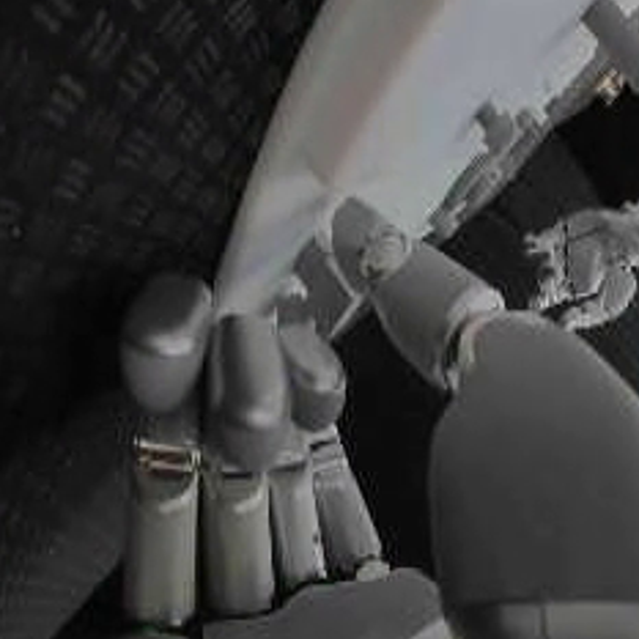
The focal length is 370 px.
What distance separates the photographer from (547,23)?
0.09 metres

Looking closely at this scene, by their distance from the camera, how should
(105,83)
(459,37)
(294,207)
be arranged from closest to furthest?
1. (105,83)
2. (459,37)
3. (294,207)

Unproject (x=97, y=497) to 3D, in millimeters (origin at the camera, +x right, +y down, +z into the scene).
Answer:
(-103, 61, 146)

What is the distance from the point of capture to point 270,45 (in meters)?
0.06

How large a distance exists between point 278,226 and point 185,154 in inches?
1.64

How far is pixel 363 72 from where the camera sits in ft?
0.22

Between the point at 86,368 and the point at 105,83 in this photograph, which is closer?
the point at 105,83

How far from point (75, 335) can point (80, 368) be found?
12 mm

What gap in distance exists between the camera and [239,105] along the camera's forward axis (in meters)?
0.07

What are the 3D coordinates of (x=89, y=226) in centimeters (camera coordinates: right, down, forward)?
(-4.2, -1.4, 6.1)

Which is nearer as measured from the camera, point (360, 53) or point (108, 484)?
point (360, 53)

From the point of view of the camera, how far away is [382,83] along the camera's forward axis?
2.58 inches

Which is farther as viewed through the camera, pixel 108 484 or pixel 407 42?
pixel 108 484

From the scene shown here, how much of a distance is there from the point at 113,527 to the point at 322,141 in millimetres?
219

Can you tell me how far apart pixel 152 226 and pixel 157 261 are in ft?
0.04

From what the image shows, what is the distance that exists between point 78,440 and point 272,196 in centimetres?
8.5

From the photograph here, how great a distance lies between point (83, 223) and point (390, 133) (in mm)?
66

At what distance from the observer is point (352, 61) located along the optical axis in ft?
0.22

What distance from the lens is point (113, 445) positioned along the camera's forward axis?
128 millimetres

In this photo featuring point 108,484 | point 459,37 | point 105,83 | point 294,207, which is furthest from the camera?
point 108,484

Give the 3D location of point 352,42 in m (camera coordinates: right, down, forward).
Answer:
(0.005, -0.043, 0.064)

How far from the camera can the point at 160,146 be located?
0.06m

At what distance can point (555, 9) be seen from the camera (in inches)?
3.46
